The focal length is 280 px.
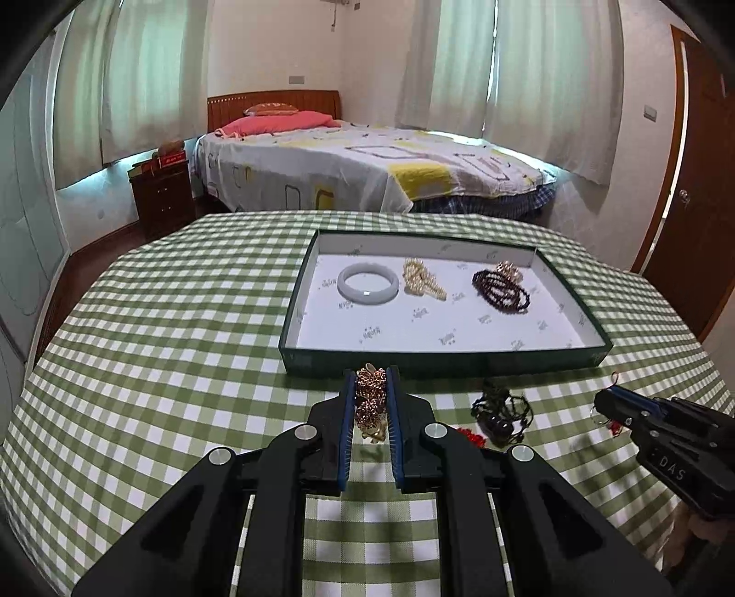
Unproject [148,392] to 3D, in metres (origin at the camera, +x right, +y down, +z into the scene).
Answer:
(-0.201, 0.077, 0.185)

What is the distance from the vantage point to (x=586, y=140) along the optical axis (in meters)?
1.043

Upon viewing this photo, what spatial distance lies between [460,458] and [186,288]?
361mm

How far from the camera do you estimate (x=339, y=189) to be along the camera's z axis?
0.691 meters

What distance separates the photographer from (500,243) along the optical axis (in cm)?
37.8

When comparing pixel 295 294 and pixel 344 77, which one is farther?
pixel 344 77

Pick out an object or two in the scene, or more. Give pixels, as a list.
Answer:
- gold chain bracelet [370, 399]

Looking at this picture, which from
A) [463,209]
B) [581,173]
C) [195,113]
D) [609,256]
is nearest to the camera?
[463,209]

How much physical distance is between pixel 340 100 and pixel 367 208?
2585mm

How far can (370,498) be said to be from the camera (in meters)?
0.150

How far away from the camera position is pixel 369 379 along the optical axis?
0.127 metres

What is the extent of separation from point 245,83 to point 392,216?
7.858 ft

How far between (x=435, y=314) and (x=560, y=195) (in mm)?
1743

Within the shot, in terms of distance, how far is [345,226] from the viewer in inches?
18.15

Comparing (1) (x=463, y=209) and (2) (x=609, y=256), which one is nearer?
(1) (x=463, y=209)

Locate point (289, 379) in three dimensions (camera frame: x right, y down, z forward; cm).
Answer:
(-6.7, 5.9, 22.0)

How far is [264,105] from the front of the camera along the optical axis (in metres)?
1.713

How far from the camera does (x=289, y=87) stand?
6.499ft
